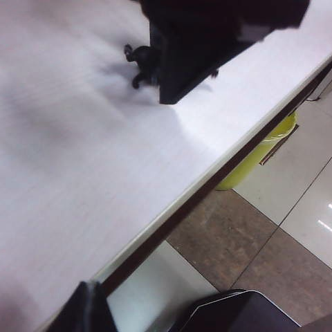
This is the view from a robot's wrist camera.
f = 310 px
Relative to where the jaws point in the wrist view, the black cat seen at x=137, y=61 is 0.040 meters up.
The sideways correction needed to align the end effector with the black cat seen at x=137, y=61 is 0.018 meters right.
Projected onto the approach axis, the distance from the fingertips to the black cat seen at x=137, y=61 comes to 0.147 meters.
